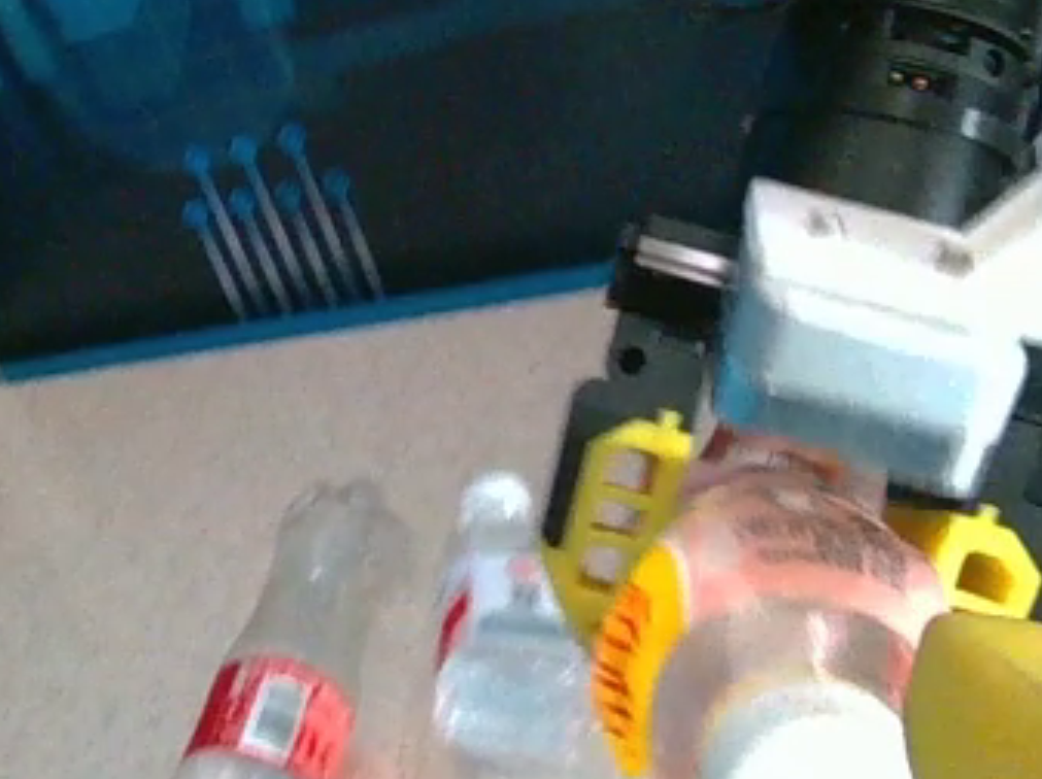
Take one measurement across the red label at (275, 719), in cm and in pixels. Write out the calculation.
True size ≈ 5.8 cm
Opposite edges: (210, 695), (343, 744)
Size in pixels = sqrt((343 - 210)^2 + (744 - 695)^2) = 142 px
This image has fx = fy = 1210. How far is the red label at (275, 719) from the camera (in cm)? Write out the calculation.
Distance = focal length * true size / size in pixels = 1210 * 5.8 / 142 = 49.4 cm
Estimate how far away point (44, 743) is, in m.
0.586
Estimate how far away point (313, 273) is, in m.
0.858
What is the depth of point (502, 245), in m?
0.812
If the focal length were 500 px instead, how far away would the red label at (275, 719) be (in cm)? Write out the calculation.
Distance = focal length * true size / size in pixels = 500 * 5.8 / 142 = 20.4 cm
